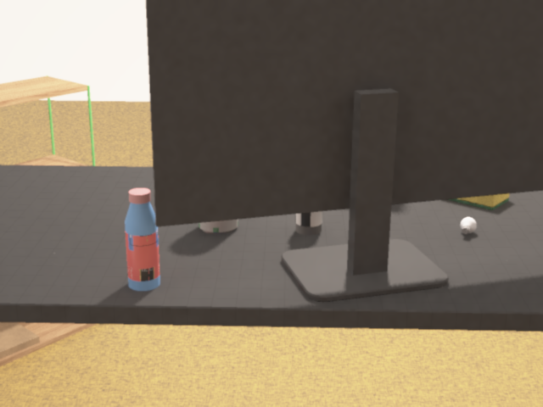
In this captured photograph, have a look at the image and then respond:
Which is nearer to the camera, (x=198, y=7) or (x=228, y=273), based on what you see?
(x=198, y=7)

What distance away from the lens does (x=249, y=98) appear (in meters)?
1.087

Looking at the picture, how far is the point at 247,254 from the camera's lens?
1286 millimetres

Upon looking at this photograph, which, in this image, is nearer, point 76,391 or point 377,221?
point 377,221

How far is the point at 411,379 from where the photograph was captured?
94.78 inches

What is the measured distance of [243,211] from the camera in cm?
113.9

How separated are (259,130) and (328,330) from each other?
167.5 centimetres

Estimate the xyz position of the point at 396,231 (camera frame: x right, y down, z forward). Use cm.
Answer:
(21.3, 4.8, 138.2)

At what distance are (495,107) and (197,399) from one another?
4.641 ft

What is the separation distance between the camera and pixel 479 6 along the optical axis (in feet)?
3.721

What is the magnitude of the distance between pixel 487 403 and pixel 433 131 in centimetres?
135.3

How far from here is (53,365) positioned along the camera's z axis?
246.9cm

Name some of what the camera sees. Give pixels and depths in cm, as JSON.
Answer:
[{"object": "bulb", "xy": [468, 225], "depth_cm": 136.0}]

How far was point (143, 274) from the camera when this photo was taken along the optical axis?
115.3 centimetres

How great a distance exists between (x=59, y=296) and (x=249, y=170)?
32.3 centimetres

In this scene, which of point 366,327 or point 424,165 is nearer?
point 366,327

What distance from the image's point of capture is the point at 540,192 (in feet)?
5.175

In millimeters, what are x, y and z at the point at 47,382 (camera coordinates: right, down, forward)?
(-655, 525, 2377)
